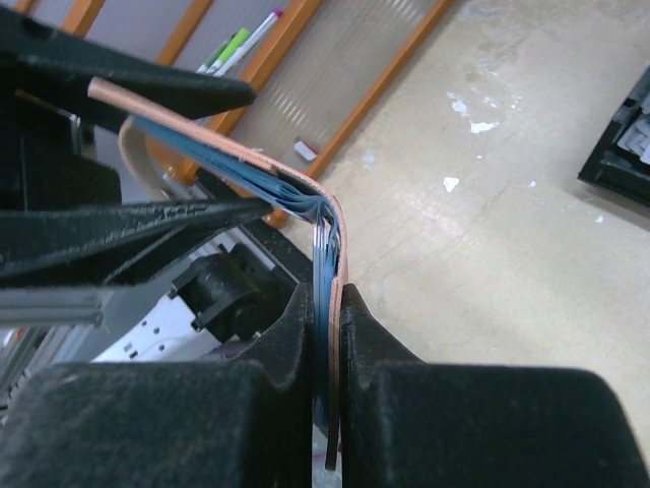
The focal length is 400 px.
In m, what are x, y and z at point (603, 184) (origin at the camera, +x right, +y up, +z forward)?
(0.251, 0.060, 0.364)

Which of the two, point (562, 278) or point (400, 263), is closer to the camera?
point (562, 278)

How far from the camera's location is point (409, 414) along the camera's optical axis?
0.032 meters

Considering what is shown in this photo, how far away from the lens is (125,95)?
13.0cm

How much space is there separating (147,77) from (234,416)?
158mm

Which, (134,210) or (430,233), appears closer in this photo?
(134,210)

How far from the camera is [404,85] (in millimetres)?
494

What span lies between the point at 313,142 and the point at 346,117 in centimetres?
5.6

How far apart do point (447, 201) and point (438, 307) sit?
0.396 feet

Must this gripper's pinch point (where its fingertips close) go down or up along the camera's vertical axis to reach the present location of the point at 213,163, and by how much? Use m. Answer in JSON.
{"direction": "up", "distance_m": 0.044}

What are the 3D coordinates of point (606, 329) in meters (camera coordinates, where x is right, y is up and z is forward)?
(0.263, -0.077, 0.377)

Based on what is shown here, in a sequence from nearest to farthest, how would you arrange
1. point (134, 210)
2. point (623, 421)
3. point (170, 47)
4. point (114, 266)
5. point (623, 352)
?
point (623, 421)
point (134, 210)
point (114, 266)
point (623, 352)
point (170, 47)

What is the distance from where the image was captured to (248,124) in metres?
0.587

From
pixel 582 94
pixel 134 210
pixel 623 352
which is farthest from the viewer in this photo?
pixel 582 94

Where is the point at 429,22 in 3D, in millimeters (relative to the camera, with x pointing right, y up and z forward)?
(114, 265, 462)

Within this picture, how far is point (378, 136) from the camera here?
503mm

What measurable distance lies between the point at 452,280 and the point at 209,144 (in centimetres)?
36.9

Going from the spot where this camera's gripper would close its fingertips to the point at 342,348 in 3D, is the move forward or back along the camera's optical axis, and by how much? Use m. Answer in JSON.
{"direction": "back", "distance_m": 0.057}

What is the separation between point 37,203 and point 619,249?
45.2cm

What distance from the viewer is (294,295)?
13.0 cm

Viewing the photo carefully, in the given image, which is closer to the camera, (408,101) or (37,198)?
(37,198)

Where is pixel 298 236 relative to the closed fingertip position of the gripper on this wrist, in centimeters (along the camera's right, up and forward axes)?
(-4.4, 3.3, 38.8)

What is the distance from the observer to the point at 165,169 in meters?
0.416

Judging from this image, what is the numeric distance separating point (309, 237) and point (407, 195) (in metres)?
0.140

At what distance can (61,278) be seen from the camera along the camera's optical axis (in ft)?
0.482

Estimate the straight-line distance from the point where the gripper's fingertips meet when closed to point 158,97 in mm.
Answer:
107

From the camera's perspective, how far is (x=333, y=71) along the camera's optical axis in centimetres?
53.9
